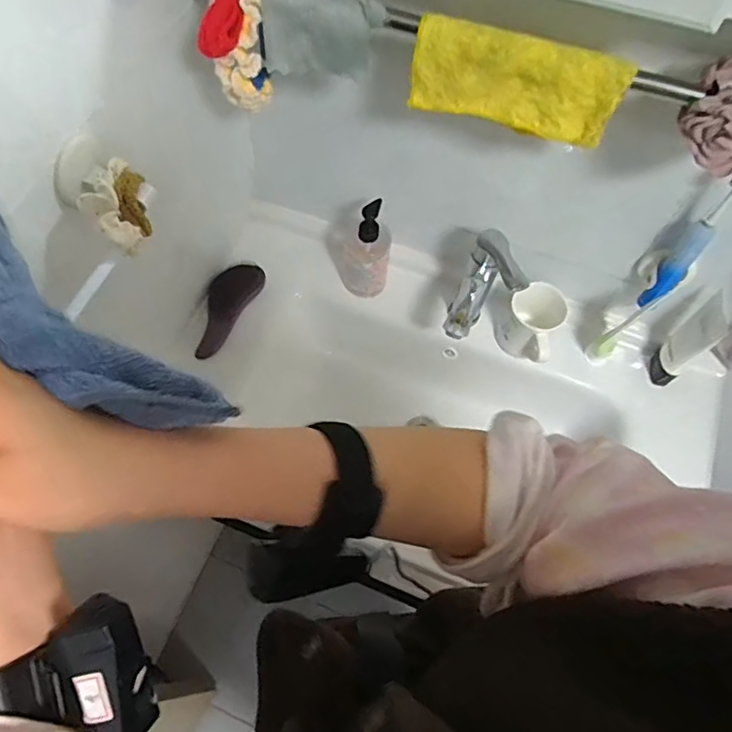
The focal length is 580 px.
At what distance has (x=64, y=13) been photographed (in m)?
0.485

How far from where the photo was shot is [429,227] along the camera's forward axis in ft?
3.010

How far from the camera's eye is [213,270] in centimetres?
92.8

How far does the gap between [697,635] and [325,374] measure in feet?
2.689

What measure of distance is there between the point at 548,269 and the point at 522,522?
26.19 inches

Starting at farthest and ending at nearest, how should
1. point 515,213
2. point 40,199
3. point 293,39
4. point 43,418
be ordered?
point 515,213 > point 293,39 > point 40,199 > point 43,418

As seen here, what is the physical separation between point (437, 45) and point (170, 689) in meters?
1.337

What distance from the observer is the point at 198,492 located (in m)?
0.281

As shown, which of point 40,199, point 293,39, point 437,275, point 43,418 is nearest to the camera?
point 43,418

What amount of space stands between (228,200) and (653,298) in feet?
2.131

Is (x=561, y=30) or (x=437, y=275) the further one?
(x=437, y=275)

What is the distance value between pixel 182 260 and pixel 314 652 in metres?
0.608

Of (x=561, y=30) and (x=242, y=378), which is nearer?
(x=561, y=30)

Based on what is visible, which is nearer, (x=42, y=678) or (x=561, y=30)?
(x=42, y=678)

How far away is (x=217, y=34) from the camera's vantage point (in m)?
0.548

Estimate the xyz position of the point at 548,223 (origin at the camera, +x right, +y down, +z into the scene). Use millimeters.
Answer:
(263, -207, 859)

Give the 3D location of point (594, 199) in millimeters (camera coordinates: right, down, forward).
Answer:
(307, -225, 801)

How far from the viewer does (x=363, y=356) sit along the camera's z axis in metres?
1.015

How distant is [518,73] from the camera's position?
562 millimetres

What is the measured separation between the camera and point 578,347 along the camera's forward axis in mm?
935

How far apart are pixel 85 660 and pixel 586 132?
0.603 m

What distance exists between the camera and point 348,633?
47.4 centimetres

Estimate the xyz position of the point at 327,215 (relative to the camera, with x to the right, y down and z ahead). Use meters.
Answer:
(-0.066, -0.256, 0.980)
